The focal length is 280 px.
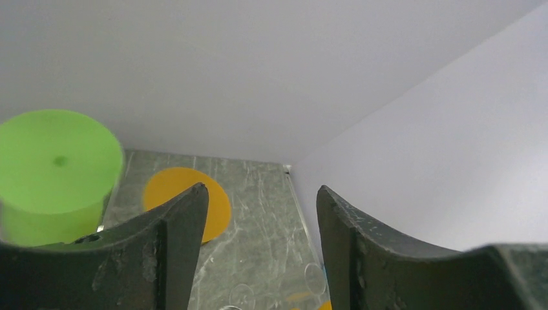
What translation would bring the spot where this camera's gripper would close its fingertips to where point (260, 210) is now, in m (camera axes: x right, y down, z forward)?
(-0.028, 0.129, 0.605)

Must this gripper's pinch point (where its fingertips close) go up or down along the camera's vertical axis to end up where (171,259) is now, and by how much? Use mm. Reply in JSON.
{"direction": "down", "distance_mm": 18}

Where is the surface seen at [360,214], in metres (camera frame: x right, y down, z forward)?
(0.032, 0.021, 0.102)

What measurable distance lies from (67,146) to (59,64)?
258 mm

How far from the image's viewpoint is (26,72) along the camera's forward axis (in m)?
0.362

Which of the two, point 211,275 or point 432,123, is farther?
point 432,123

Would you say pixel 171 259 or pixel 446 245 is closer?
pixel 171 259

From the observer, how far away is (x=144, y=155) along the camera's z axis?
60.0 centimetres

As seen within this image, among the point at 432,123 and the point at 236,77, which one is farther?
the point at 432,123

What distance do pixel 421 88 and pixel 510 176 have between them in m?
0.274

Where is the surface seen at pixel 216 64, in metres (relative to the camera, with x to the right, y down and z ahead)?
(-0.091, -0.149, 0.450)

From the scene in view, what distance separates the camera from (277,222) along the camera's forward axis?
776mm

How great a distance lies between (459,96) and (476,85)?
1.51 inches

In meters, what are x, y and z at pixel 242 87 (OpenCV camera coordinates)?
(-0.057, -0.129, 0.520)

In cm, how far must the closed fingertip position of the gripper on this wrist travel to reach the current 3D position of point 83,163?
13.0

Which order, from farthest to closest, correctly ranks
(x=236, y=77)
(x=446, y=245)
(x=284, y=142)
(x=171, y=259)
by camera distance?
(x=284, y=142), (x=446, y=245), (x=236, y=77), (x=171, y=259)

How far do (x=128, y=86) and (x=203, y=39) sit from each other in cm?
14.5

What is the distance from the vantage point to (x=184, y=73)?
447 mm

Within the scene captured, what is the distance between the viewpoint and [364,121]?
2.600ft

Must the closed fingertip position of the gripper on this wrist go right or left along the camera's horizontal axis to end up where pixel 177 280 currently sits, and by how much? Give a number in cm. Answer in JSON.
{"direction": "left", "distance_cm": 3.0}

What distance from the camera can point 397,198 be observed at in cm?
71.2

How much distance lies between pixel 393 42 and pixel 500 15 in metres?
0.228

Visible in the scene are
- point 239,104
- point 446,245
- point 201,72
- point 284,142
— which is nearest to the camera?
point 201,72

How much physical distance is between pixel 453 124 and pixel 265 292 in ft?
1.906

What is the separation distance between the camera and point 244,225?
69.3cm

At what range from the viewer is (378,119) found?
76.4 cm

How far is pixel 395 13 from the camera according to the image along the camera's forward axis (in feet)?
1.523
